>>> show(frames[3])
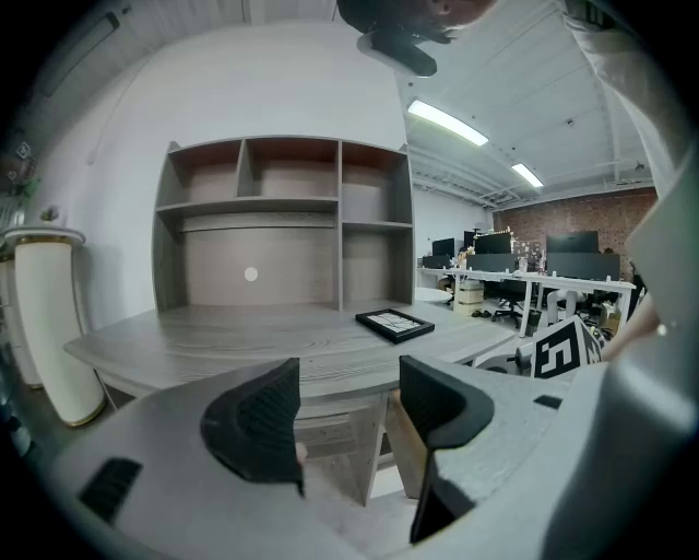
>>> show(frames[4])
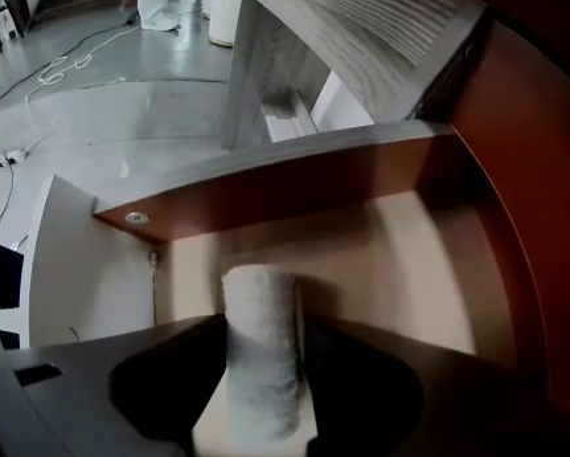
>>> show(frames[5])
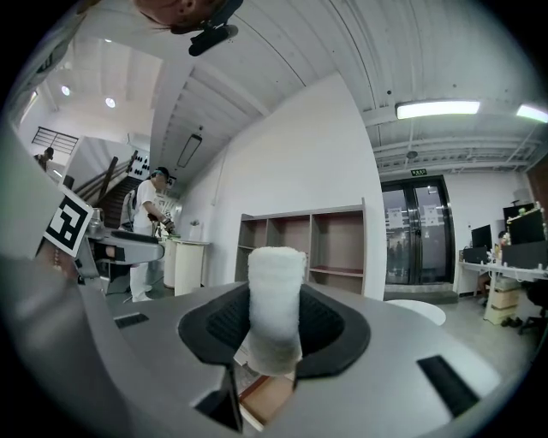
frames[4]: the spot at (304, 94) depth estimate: 62.6cm
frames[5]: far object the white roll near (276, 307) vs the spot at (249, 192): the spot at (249, 192)
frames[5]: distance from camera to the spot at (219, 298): 7.2cm
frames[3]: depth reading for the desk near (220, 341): 25.6cm
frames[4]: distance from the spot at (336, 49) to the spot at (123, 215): 16.8cm
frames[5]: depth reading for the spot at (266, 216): 84.8cm
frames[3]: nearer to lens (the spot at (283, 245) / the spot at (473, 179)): the spot at (283, 245)
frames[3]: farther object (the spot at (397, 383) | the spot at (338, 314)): the spot at (338, 314)
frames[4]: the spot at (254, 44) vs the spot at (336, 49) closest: the spot at (336, 49)
